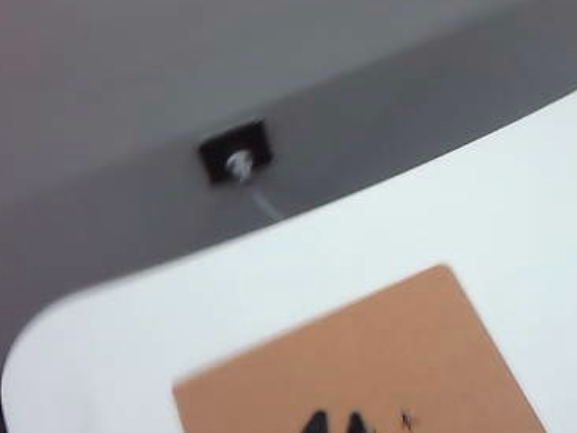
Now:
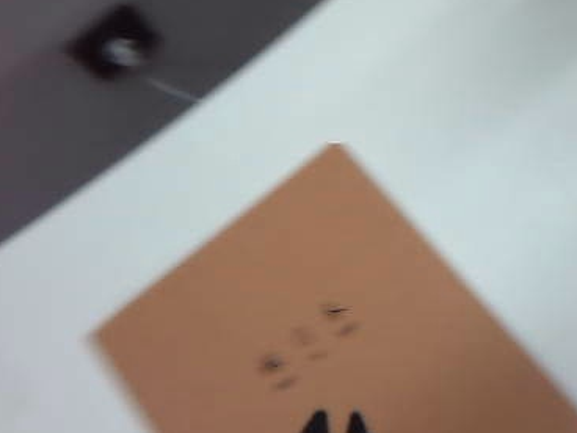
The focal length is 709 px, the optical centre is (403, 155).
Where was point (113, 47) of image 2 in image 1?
[238, 158]
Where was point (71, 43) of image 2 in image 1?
[207, 142]
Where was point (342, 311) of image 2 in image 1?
[415, 420]
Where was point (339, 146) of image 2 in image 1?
[446, 268]
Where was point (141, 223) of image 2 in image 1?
[252, 290]
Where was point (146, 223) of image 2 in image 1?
[256, 291]
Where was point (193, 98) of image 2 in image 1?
[283, 223]
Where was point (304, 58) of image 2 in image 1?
[430, 186]
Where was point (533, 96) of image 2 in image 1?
out of view
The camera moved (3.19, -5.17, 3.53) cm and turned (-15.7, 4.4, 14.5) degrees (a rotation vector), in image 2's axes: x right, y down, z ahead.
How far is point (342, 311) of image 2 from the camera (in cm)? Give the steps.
Match in image 1: (415, 420)
Lens distortion: small
Corrected for the turn = (415, 420) rotated by (15.7, -4.4, -14.5) degrees = (400, 212)
Parallax in y = 212 - 311 = -99 px
Pixels from centre = 212 - 155 = 57 px
Depth = (focal length * move down - pixels from centre * move ahead) / parallax = (709 * (-5.17) - 57 * 3.53) / (-99) = (-3665.53 - 201.21) / (-99) = -3866.74 / (-99) = 39.1 cm
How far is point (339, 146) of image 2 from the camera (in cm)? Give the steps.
Match in image 1: (446, 268)
Lens distortion: small
Corrected for the turn = (446, 268) rotated by (15.7, -4.4, -14.5) degrees = (394, 67)
Parallax in y = 67 - 146 = -79 px
Pixels from centre = 67 - 155 = -88 px
Depth = (focal length * move down - pixels from centre * move ahead) / parallax = (709 * (-5.17) - (-88) * 3.53) / (-79) = (-3665.53 - (-310.64)) / (-79) = -3354.89 / (-79) = 42.5 cm
